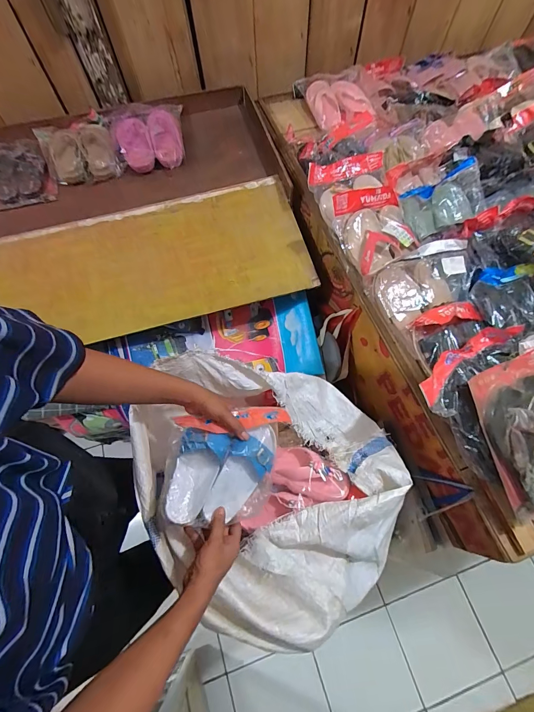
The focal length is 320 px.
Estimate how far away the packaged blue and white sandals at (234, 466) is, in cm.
57.0
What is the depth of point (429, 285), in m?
0.70
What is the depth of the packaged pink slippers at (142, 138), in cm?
98.9
